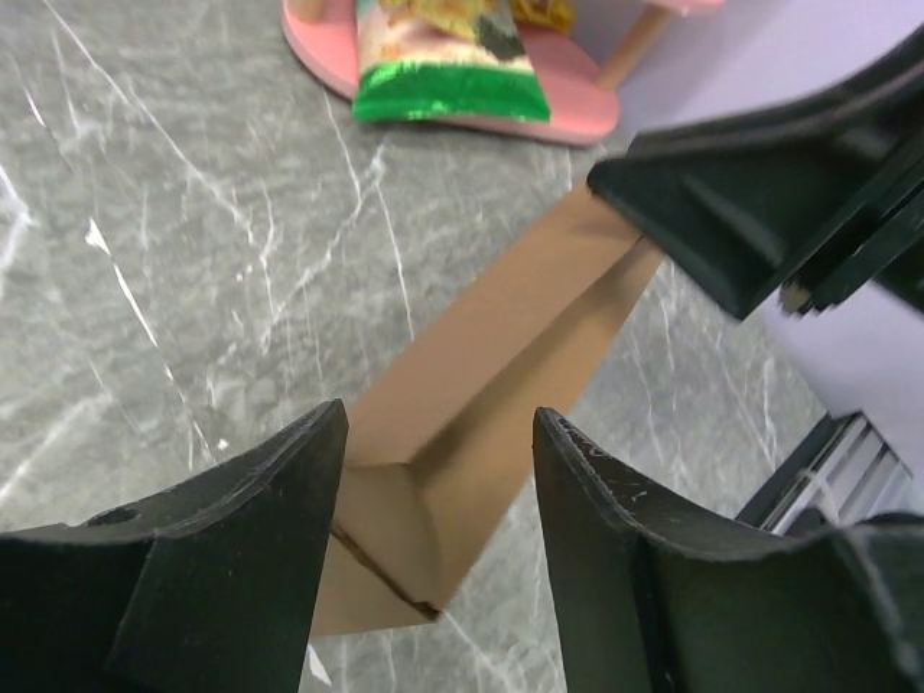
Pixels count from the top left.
Operator: Out of reach or not: with a 180 millimeters straight-line reach from the fingertips, is the green snack packet out of reach?
Robot: yes
Operator: Relative to the green snack packet, is the paper box located at [438, 465] up or down in the image?
Robot: down
Operator: Relative to the paper box located at [438, 465], is the green snack packet farther from or closer to the camera?
Robot: farther
